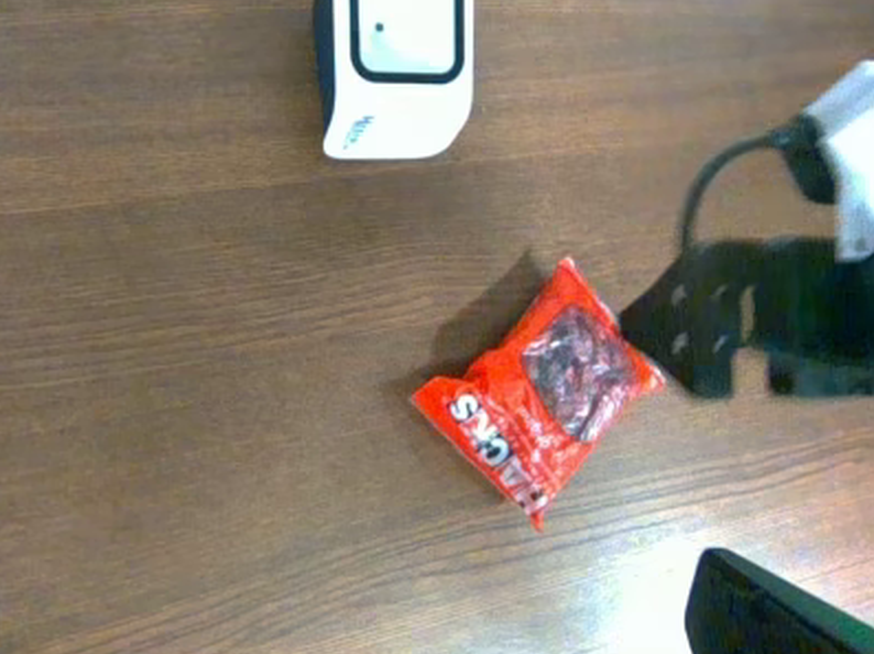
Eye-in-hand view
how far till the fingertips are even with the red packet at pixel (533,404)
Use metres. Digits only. 0.321
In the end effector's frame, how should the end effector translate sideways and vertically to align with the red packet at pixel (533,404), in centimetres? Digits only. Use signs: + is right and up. 12.0, -16.4
